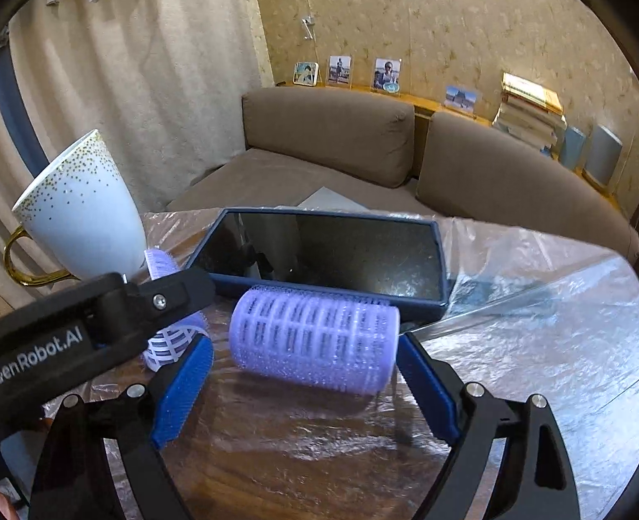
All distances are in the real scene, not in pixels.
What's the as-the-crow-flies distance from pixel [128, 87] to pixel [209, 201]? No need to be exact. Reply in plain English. Between pixel [128, 87] and pixel [209, 201], the distance is 27 inches.
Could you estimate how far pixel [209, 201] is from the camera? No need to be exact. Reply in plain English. Pixel [209, 201] lies at roughly 41 inches from the camera.
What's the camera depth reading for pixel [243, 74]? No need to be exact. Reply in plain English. Relative to the camera, pixel [243, 74] sits at a depth of 43 inches.
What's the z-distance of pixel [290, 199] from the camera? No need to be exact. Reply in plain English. Pixel [290, 199] has a depth from the camera of 38 inches.
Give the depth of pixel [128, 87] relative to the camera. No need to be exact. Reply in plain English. The estimated depth of pixel [128, 87] from the camera is 26 inches.
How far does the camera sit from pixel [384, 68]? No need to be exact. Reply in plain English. The camera is separated from pixel [384, 68] by 34 inches.
